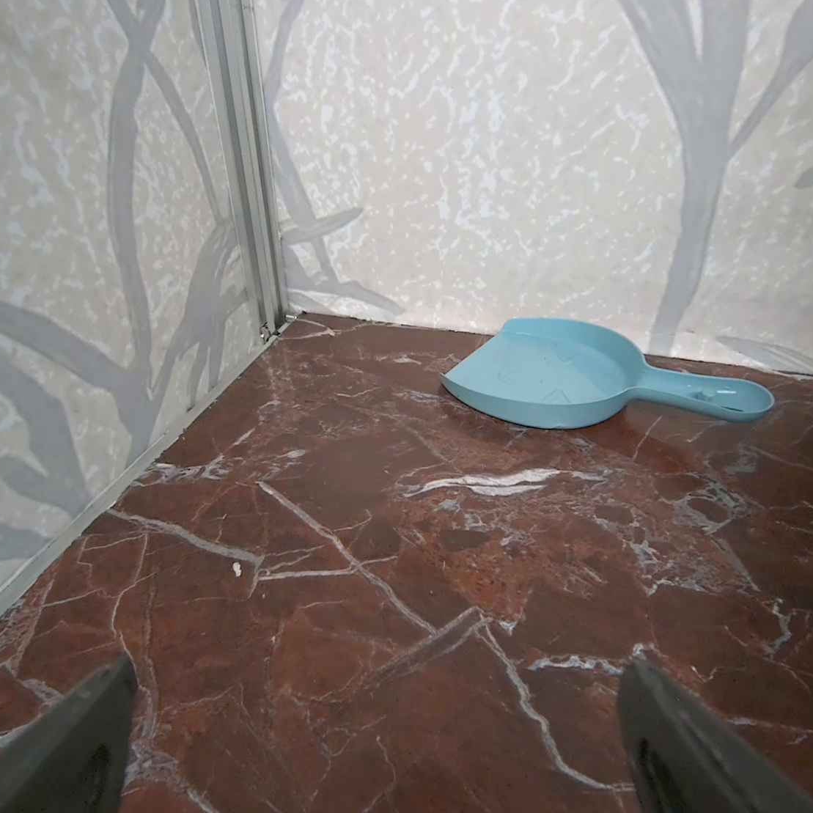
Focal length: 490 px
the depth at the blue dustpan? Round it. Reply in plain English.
I'd estimate 39 cm.

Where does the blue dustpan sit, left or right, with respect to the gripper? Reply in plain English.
The answer is right.

